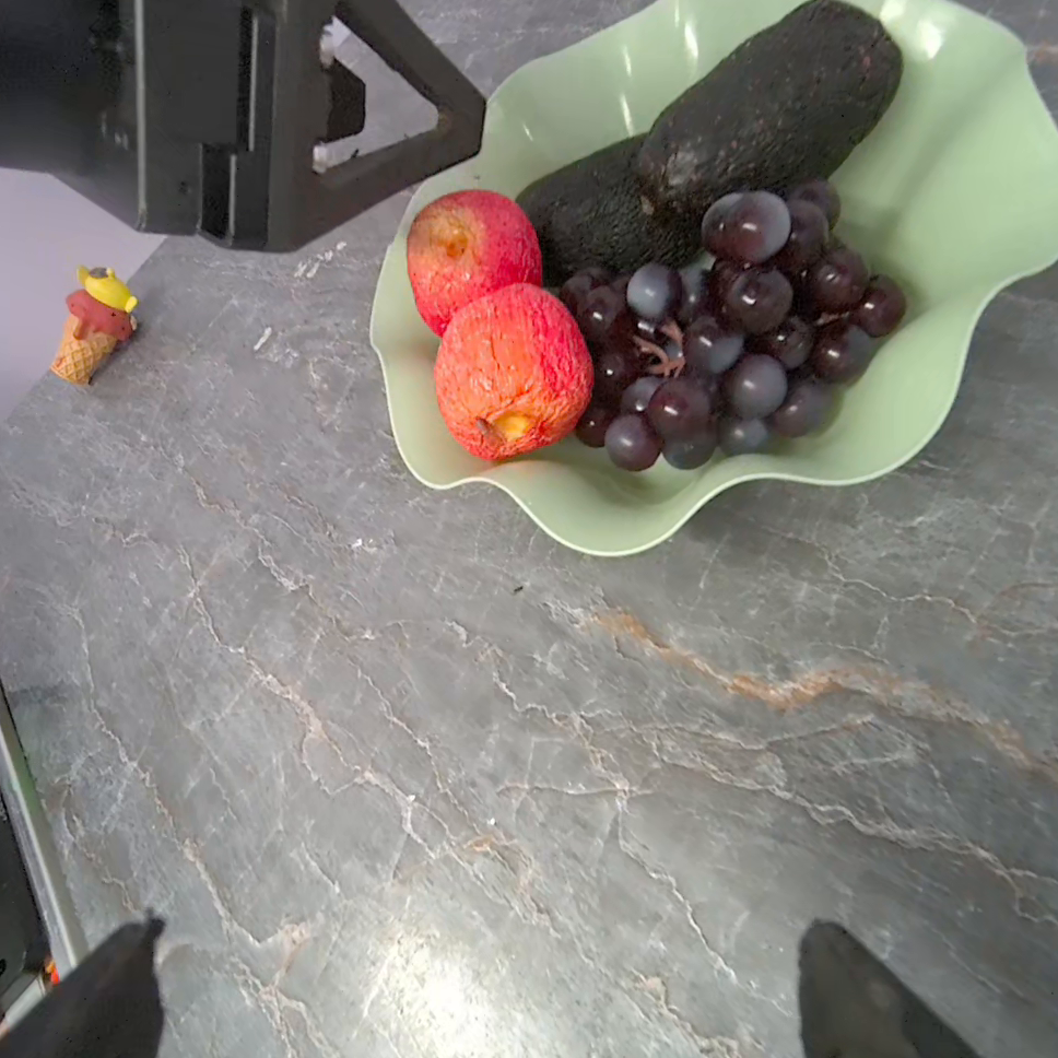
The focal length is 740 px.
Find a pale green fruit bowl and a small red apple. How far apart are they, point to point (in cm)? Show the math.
Pale green fruit bowl: at (956, 185), depth ≈ 23.1 cm
Small red apple: at (468, 239), depth ≈ 26.2 cm
Gap across the image ≈ 15.4 cm
Depth gap = 26.2 - 23.1 = 3.1 cm
Total distance = √(gap across the image² + depth gap²) = √(15.4² + 3.1²) = 15.7 cm
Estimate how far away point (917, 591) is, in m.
0.231
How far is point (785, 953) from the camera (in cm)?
20.9
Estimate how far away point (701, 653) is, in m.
0.252
